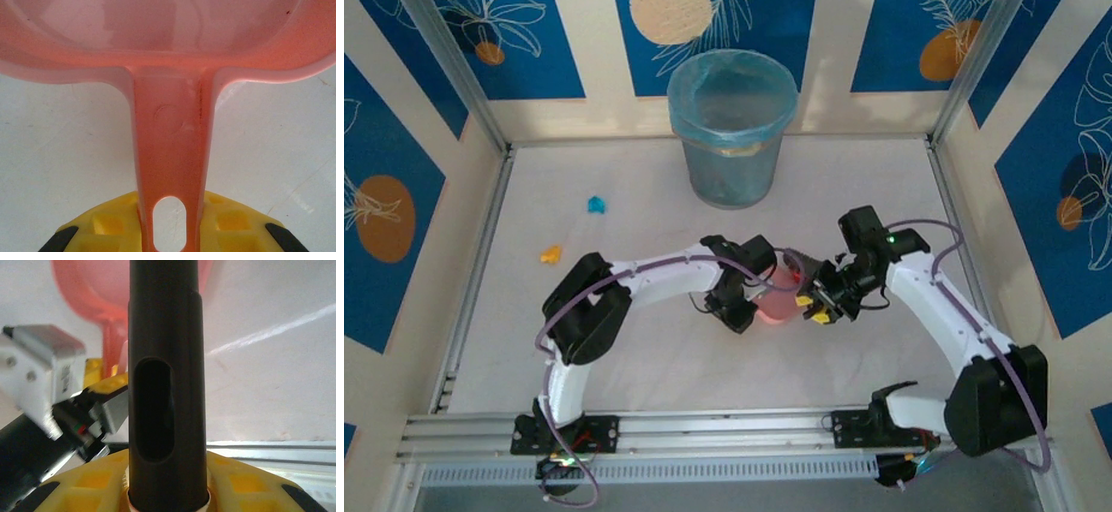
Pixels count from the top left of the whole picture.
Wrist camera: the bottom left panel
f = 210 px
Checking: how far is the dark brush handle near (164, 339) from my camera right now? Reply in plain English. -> Approximately 5.7 cm.
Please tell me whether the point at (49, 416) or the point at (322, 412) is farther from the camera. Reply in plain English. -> The point at (322, 412), by depth.
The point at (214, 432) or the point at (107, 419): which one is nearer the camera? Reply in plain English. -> The nearer one is the point at (107, 419).
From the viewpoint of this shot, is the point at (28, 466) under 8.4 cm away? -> no
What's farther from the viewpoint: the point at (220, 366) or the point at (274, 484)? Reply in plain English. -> The point at (220, 366) sits farther back.
